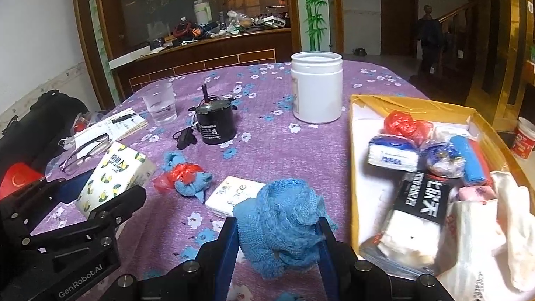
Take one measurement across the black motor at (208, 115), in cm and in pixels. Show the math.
True size ≈ 5.7 cm
Opposite edges: (196, 119), (232, 108)
Size in the image = √((232 − 196)² + (119 − 108)²) = 38 px
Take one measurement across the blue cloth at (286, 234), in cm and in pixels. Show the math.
True size ≈ 4.7 cm
Opposite edges: (264, 185), (301, 268)
Size in the image = √((301 − 264)² + (268 − 185)²) = 91 px
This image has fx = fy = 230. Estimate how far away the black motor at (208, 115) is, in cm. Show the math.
Depth = focal length × true size ÷ size in the image = 230 × 5.7 ÷ 38 = 34.5 cm
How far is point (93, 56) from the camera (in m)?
1.139
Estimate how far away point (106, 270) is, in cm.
8.9
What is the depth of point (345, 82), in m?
0.524
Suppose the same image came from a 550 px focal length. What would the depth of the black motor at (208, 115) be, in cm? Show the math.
Depth = focal length × true size ÷ size in the image = 550 × 5.7 ÷ 38 = 82.5 cm
